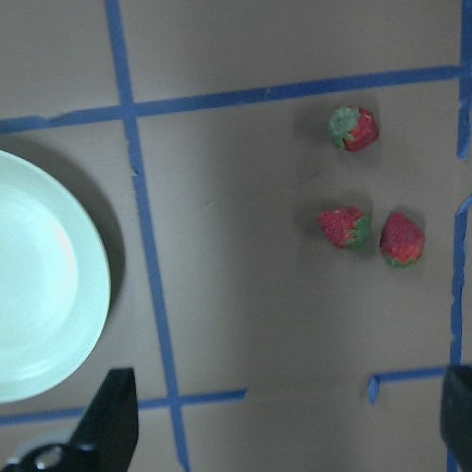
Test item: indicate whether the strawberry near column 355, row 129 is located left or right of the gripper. I'm going with right.
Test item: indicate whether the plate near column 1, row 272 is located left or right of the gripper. I'm going with left.
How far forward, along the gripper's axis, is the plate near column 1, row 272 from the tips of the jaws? About 9 in along the axis.
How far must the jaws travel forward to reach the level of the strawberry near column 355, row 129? Still 8 in.
